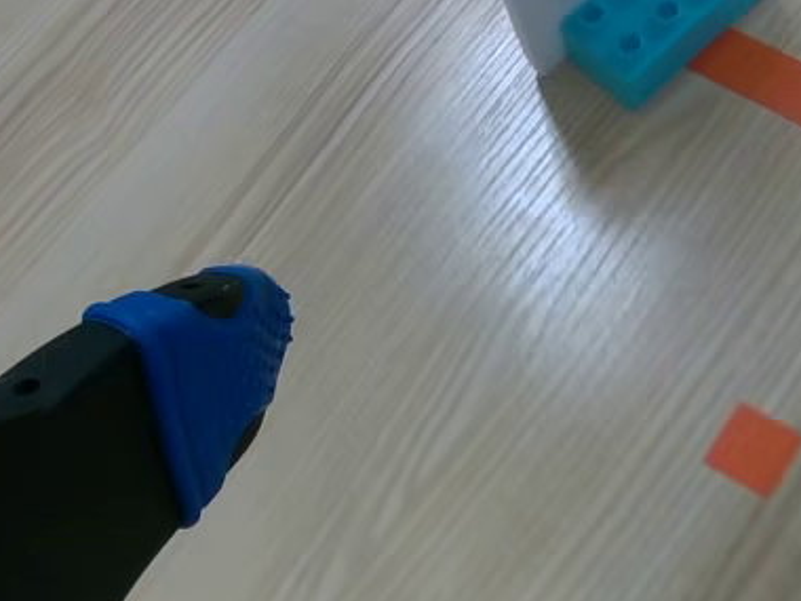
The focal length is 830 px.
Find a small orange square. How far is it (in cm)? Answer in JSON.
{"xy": [753, 452], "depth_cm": 22.5}
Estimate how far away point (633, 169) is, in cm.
26.0
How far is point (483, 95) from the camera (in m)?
0.282
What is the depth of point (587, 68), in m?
0.269
